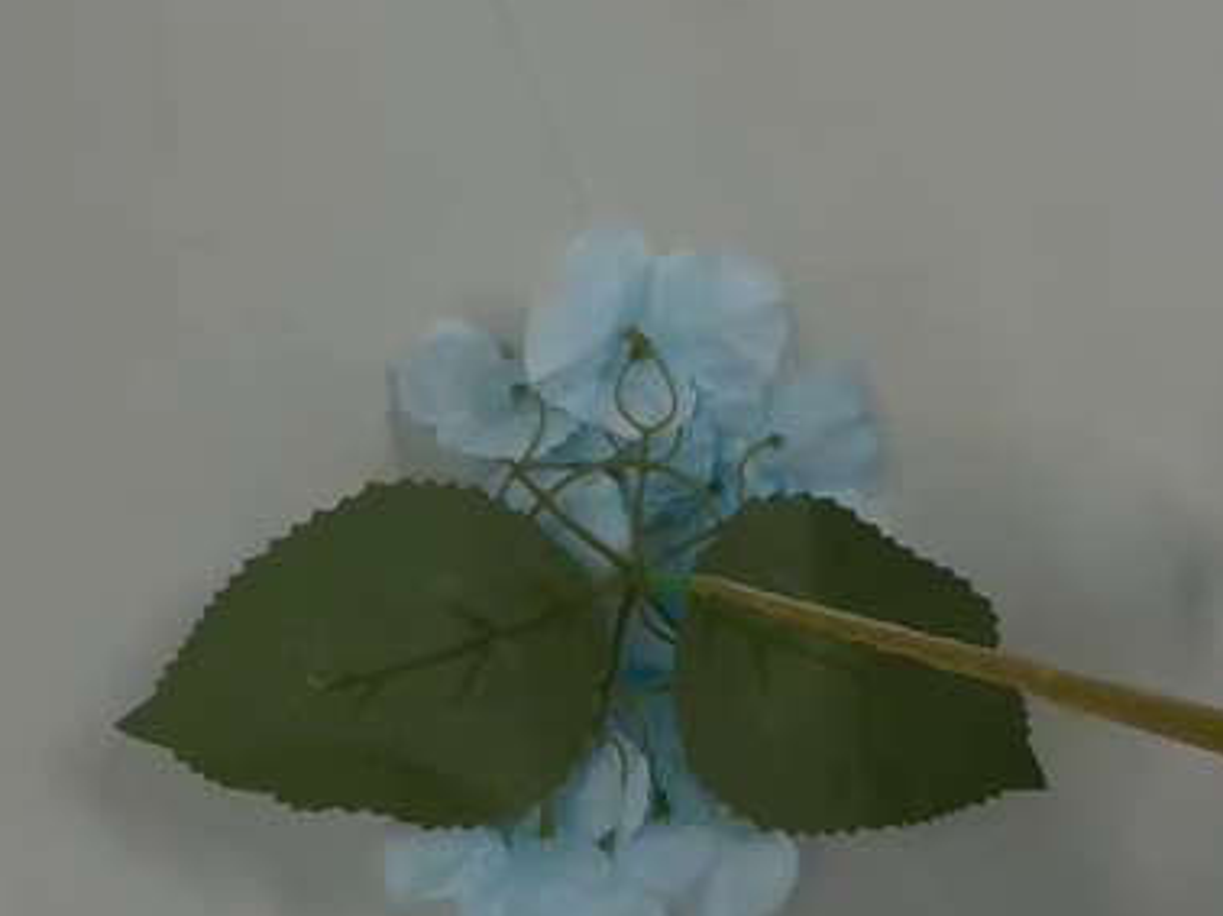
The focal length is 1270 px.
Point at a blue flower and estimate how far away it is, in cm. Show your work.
Location: (713, 328)
Edge pixels: (535, 313), (775, 368)
Span in the image = √((775 - 535)² + (368 - 313)²) = 246 px
True span ≈ 6.4 cm
Distance from the camera = focal length × true span / span in the image = 1270 × 6.4 / 246 = 33.0 cm
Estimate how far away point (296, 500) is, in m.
0.330
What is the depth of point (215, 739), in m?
0.284
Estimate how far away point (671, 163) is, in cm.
37.2
